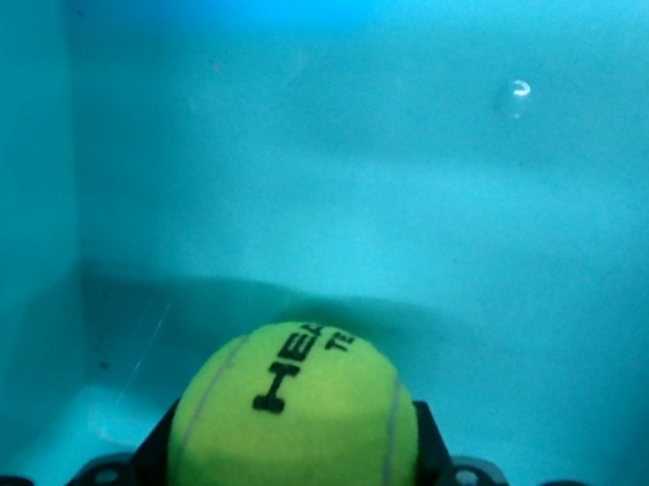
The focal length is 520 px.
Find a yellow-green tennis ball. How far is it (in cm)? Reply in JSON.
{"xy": [292, 444], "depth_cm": 10.3}
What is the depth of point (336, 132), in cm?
13.4
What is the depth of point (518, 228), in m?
0.145
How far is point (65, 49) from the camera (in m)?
0.127
